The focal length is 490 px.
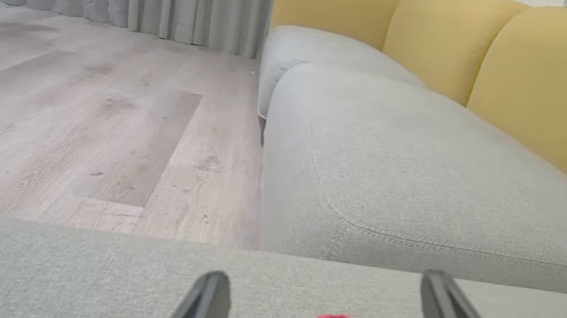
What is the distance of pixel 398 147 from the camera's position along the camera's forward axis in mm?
732

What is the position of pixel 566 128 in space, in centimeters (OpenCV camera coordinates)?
(61.7, -7.0, 104.5)

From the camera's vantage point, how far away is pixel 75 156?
136.3 cm

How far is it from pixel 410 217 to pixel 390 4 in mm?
2293

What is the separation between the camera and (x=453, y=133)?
2.937 feet

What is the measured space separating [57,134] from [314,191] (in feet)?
3.648

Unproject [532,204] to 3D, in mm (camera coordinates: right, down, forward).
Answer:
(332, 58, 628)

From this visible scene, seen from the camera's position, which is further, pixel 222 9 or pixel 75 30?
pixel 222 9

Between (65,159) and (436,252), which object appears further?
(65,159)

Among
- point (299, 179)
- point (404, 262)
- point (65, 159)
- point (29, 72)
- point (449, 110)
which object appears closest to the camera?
point (404, 262)

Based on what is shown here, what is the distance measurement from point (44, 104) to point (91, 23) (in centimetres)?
187.5

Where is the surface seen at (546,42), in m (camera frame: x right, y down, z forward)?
(0.656, -0.292, 1.233)

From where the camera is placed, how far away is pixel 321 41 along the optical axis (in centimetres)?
213.2

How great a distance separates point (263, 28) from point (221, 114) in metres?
1.660

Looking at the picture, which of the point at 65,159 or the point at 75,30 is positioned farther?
the point at 75,30

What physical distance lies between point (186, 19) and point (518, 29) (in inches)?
99.90

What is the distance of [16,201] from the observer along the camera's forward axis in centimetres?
108.2

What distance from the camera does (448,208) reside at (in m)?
0.575

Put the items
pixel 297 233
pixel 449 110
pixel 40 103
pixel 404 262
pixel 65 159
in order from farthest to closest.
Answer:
1. pixel 40 103
2. pixel 65 159
3. pixel 449 110
4. pixel 297 233
5. pixel 404 262

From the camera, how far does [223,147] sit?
1683 mm

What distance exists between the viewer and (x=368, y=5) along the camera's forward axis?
8.714ft

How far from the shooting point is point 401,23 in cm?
247.2

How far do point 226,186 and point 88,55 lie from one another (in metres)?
1.523
